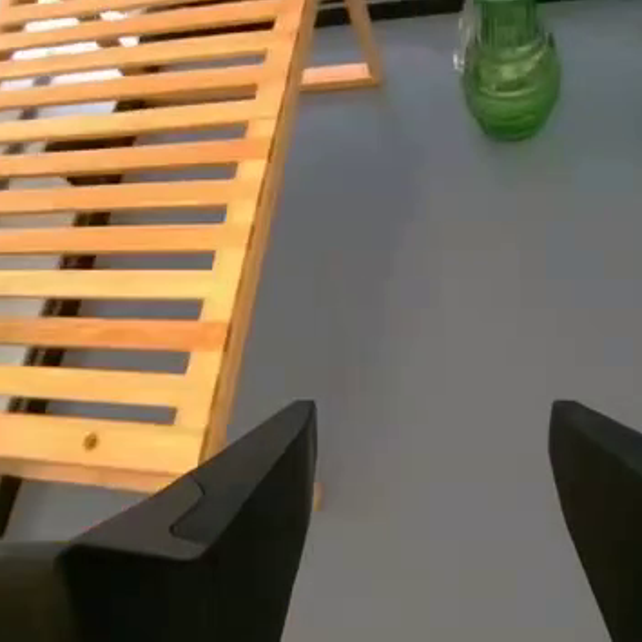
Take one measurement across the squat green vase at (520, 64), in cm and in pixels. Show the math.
True size ≈ 6.7 cm
Endpoints: (465, 64), (557, 64)
Size in pixels = 557 - 465 = 92 px
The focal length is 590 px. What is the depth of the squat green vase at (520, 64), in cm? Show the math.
Depth = focal length × true size / size in pixels = 590 × 6.7 / 92 = 43.0 cm
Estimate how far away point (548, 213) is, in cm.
44.6
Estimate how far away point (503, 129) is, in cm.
46.0
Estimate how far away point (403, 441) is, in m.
0.403
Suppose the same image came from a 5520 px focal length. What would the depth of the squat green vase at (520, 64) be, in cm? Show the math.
Depth = focal length × true size / size in pixels = 5520 × 6.7 / 92 = 402.0 cm
